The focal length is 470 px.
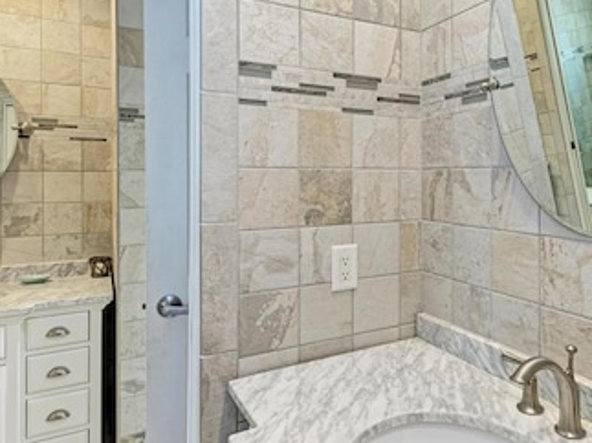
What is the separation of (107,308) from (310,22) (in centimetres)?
160

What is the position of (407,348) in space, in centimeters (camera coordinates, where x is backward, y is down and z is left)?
(-131, 35, -32)

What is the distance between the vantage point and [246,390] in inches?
44.8

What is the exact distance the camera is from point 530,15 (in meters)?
0.93

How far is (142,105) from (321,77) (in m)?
1.00

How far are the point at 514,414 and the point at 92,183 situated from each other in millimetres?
2198

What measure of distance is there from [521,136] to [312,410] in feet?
2.43

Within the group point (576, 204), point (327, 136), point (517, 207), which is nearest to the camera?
point (576, 204)

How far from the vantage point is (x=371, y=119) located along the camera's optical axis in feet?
4.17

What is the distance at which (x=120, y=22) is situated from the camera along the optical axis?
1.95m

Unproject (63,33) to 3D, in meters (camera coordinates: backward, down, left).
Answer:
(-2.42, -0.89, 1.04)

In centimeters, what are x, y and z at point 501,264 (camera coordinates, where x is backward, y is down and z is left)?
(-107, 10, -50)

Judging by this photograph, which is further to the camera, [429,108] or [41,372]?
[41,372]

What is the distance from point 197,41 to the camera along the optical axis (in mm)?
1123

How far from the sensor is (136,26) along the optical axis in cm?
195

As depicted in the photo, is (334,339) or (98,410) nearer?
(334,339)

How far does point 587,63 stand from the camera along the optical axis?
2.64 ft

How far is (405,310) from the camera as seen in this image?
4.48ft

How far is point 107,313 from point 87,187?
25.0 inches

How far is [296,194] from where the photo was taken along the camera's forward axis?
48.1 inches

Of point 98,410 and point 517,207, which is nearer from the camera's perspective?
point 517,207

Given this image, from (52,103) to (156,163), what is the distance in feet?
3.79

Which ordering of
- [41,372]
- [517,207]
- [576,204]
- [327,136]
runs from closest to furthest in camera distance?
1. [576,204]
2. [517,207]
3. [327,136]
4. [41,372]
